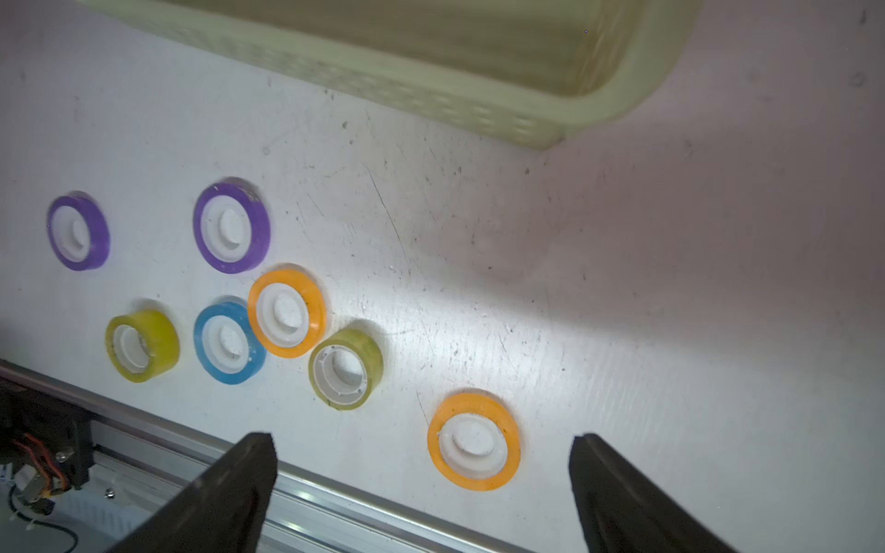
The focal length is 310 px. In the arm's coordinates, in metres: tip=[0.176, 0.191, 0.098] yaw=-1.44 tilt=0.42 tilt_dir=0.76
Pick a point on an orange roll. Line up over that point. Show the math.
Orange roll: pixel (473, 443)
Spot straight below the gripper: (471, 345)
Error right in the picture: about 0.002 m
Error up in the picture: about -0.061 m
Picture right, in the arm's axes = (cos(yaw), sin(yaw)) = (cos(-1.44), sin(-1.44)) = (0.130, -0.991)
Picture up, in the arm's axes = (-sin(yaw), cos(yaw)) = (0.991, 0.130)
Move = error right * picture right + error up * picture up = 0.002 * (0.130, -0.991) + (-0.061) * (0.991, 0.130) = (-0.060, -0.010) m
New position = tip + move = (0.176, 0.191) + (-0.060, -0.010) = (0.116, 0.181) m
Length of the move = sqrt((-0.060)^2 + (-0.010)^2) = 0.061 m
Lined up before the move (within 0.02 m)? 0.061 >= 0.02, so no
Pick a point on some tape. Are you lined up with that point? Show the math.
Tape: pixel (346, 368)
Spot straight below the gripper: (471, 345)
Error right in the picture: about -0.084 m
Error up in the picture: about -0.023 m
Picture right, in the arm's axes = (cos(yaw), sin(yaw)) = (cos(-1.44), sin(-1.44)) = (0.130, -0.991)
Picture up, in the arm's axes = (-sin(yaw), cos(yaw)) = (0.991, 0.130)
Move = error right * picture right + error up * picture up = -0.084 * (0.130, -0.991) + (-0.023) * (0.991, 0.130) = (-0.034, 0.080) m
New position = tip + move = (0.176, 0.191) + (-0.034, 0.080) = (0.142, 0.271) m
Length of the move = sqrt((-0.034)^2 + 0.080^2) = 0.087 m
Lined up (within 0.02 m)? 0.087 >= 0.02, so no
